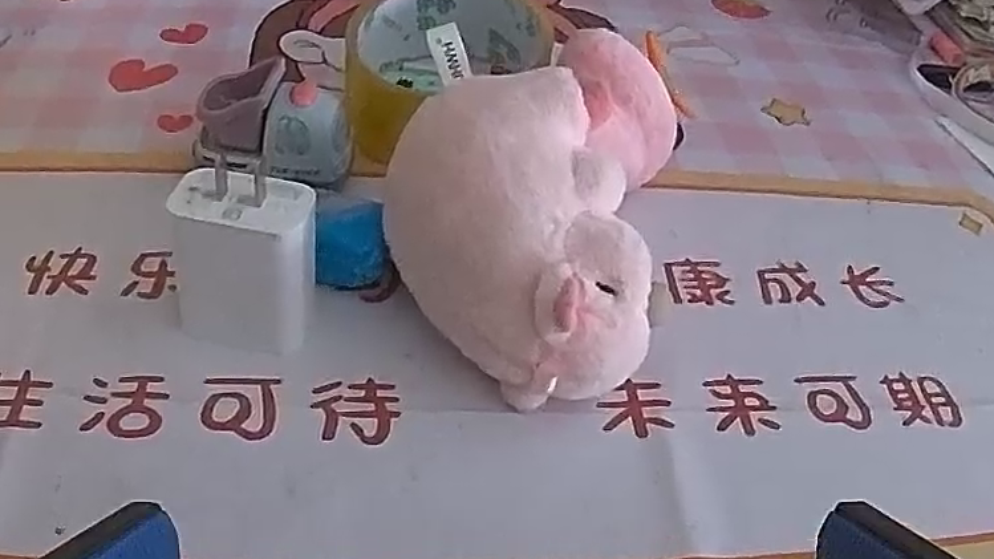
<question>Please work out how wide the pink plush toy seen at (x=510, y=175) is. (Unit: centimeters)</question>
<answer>Around 8.0 centimetres, I'd say.</answer>
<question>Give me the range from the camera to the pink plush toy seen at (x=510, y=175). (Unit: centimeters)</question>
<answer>I'd say 28.8 centimetres.</answer>
